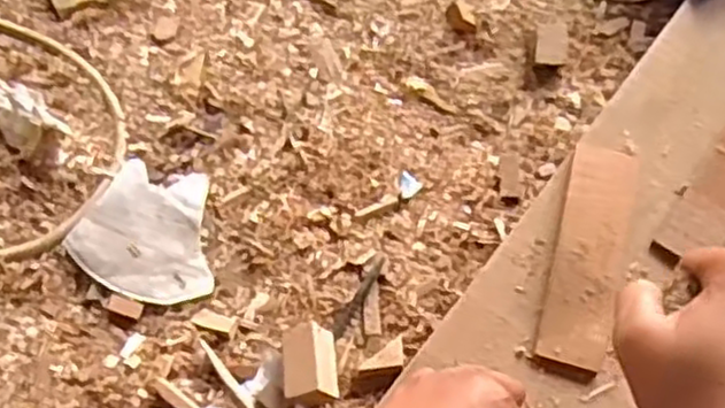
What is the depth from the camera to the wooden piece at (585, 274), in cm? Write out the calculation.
Opposite edges: (613, 147), (565, 372)
Actual span across the line of sight ≈ 17.8 cm
Span in pixels = √((613 - 565)² + (372 - 147)²) = 230 px
Focal length ≈ 830 px
Distance from the camera = focal length · actual span / span in pixels = 830 · 17.8 / 230 = 64.2 cm
